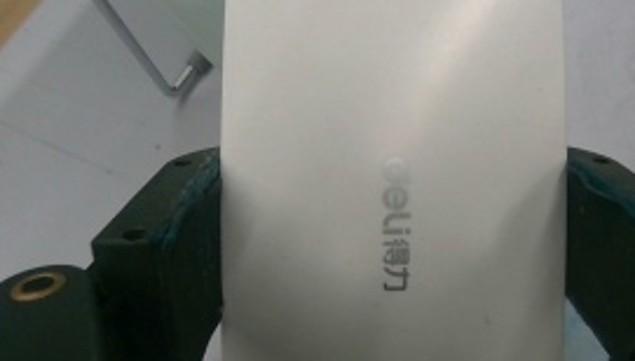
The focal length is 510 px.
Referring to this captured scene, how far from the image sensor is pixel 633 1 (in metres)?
0.210

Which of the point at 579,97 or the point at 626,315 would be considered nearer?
the point at 626,315

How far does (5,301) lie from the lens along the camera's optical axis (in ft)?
0.233

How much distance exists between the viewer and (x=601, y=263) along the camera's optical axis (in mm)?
83

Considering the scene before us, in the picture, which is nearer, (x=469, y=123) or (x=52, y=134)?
(x=469, y=123)

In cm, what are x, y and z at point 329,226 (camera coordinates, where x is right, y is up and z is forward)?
(0.2, -0.9, 9.8)

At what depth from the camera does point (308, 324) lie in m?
0.098

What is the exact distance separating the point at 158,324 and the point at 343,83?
0.181 feet

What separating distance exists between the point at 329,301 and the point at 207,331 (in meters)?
0.023

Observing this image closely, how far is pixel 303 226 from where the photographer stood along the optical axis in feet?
0.324

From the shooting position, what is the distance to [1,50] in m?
0.355

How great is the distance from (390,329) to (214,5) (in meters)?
0.106

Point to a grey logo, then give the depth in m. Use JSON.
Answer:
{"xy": [394, 226], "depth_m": 0.097}

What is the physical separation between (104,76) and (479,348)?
0.909 ft

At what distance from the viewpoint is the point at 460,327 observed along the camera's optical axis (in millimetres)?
94

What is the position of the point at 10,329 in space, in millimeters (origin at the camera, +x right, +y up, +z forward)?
(-38, -19, 66)

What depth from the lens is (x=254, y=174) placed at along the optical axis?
3.98 inches
